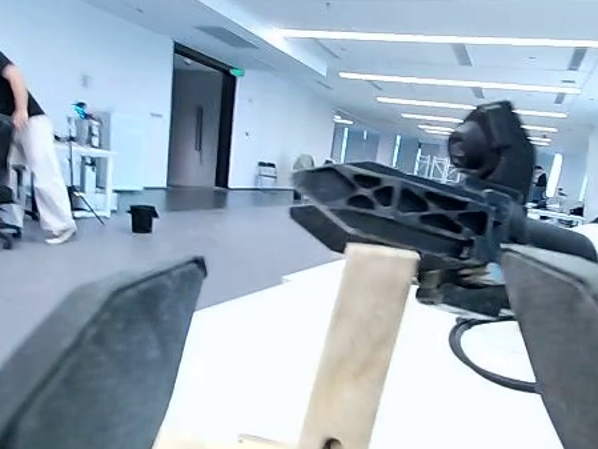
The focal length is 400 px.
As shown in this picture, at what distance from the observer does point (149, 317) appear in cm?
7.6

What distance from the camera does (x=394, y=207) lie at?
0.485 feet

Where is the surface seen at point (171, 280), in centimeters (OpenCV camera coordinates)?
(-2.6, 1.2, 8.4)

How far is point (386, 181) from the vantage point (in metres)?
0.147

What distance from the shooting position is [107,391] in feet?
0.214

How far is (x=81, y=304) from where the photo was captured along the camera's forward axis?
0.068 meters

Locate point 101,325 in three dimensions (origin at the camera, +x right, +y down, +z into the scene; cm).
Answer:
(-3.0, 1.6, 6.4)

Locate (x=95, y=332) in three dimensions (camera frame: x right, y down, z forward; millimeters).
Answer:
(-31, 16, 63)

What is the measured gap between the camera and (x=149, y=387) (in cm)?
7.6

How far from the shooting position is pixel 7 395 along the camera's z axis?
55mm

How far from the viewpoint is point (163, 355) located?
3.16 inches

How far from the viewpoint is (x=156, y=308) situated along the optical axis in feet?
0.257
